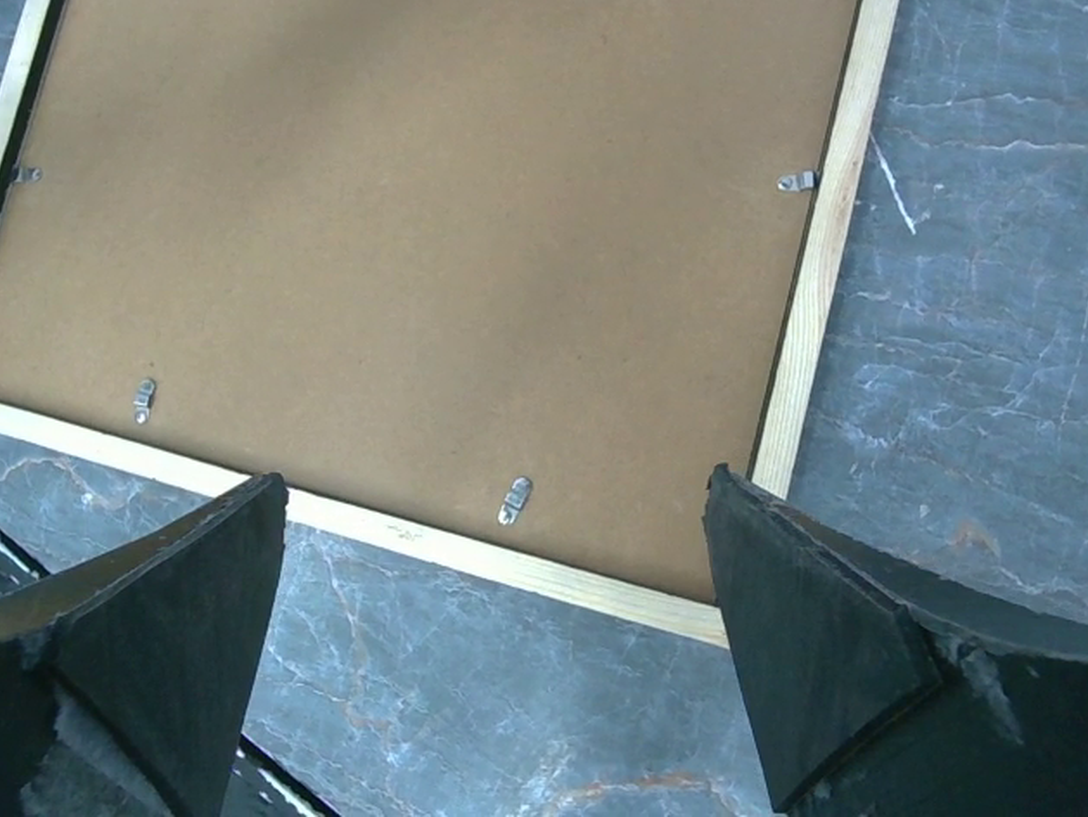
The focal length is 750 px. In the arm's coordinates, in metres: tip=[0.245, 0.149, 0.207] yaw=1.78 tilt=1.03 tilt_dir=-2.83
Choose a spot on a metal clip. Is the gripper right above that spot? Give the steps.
Metal clip: pixel (518, 495)
Spot straight below the gripper: (571, 497)
Gap right in the picture ≈ -0.025 m
Gap up in the picture ≈ 0.000 m
Picture right, in the arm's axes = (cos(yaw), sin(yaw)) = (cos(1.78), sin(1.78)) = (-0.208, 0.978)
Picture up, in the arm's axes = (-sin(yaw), cos(yaw)) = (-0.978, -0.208)
Move = gap right × picture right + gap up × picture up = -0.025 × (-0.208, 0.978) + 0.000 × (-0.978, -0.208) = (0.005, -0.024) m
Goal = tip + move = (0.245, 0.149) + (0.005, -0.024) = (0.250, 0.125) m
Distance to move = √(0.005² + (-0.024)²) = 0.025 m
Lined up (within 0.02 m)? 0.025 ≥ 0.02, so no
